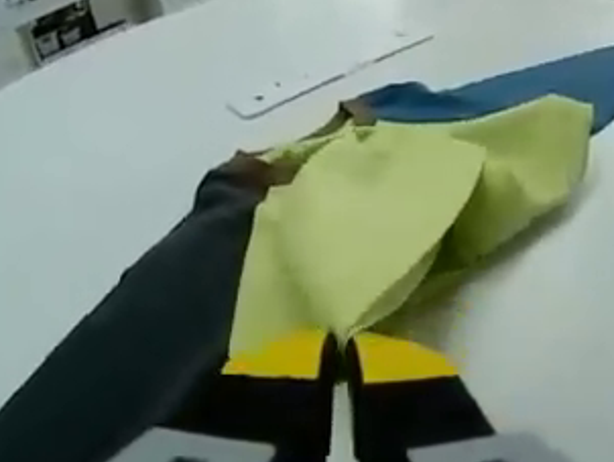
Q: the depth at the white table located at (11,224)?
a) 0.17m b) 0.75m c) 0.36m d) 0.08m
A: c
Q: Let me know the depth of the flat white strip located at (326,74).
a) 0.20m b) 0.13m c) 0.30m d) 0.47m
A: d
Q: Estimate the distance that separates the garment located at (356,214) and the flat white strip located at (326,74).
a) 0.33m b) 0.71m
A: a
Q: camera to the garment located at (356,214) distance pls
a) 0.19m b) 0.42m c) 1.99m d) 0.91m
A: a
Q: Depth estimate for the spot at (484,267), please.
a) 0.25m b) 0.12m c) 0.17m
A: a
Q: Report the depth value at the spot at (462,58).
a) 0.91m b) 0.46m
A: b
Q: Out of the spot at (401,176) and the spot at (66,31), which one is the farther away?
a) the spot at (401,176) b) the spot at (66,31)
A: b
